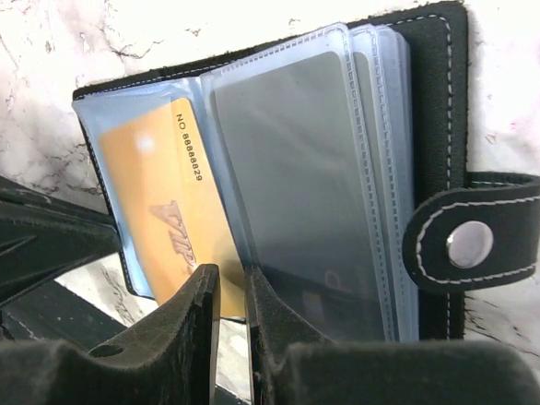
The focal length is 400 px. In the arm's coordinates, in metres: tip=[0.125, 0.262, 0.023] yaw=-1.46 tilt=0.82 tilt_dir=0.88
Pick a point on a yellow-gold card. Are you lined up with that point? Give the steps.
Yellow-gold card: pixel (158, 166)
Going straight down, the gripper lands at: (233, 273)
Offset right in the picture ≈ -0.035 m
Offset up in the picture ≈ 0.038 m
Picture right, in the arm's axes = (cos(yaw), sin(yaw)) = (cos(-1.46), sin(-1.46)) = (0.111, -0.994)
Picture up, in the arm's axes = (-sin(yaw), cos(yaw)) = (0.994, 0.111)
Move = offset right × picture right + offset up × picture up = -0.035 × (0.111, -0.994) + 0.038 × (0.994, 0.111) = (0.034, 0.039) m
Goal = tip + move = (0.125, 0.262) + (0.034, 0.039) = (0.159, 0.301) m
Distance to move = √(0.034² + 0.039²) = 0.052 m
Lined up (within 0.02 m)? 0.052 ≥ 0.02, so no
